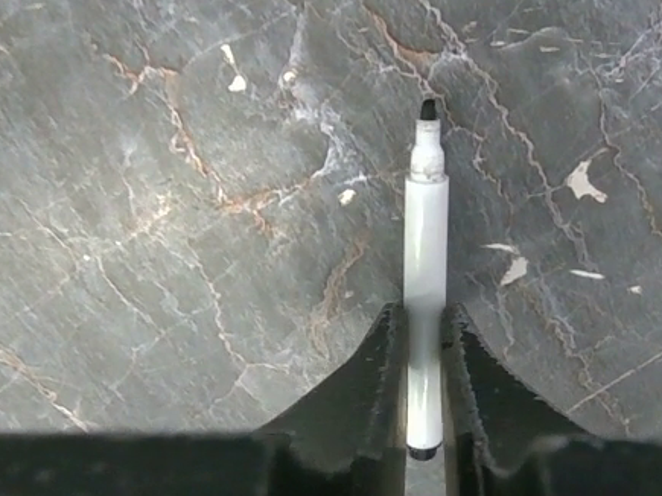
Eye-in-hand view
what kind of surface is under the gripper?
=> a veined stone-look surface
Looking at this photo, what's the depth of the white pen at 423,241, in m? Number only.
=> 0.141
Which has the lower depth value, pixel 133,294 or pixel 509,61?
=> pixel 509,61
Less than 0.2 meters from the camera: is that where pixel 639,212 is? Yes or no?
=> Yes
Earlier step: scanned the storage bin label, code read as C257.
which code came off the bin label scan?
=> The bin label code was C257.
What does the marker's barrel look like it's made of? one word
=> Plastic
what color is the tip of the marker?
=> The marker's tip is black.
